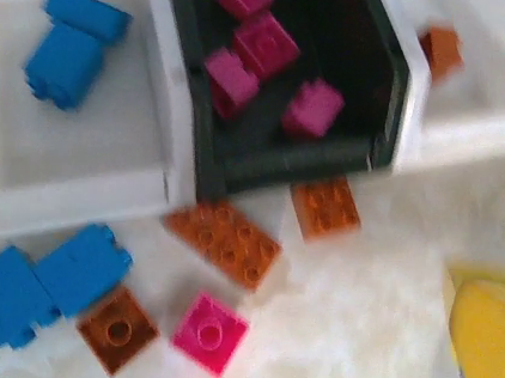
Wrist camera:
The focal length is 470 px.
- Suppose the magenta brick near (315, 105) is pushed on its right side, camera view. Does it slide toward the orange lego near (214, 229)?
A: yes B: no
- A
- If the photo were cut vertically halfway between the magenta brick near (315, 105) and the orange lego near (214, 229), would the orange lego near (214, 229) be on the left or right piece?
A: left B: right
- A
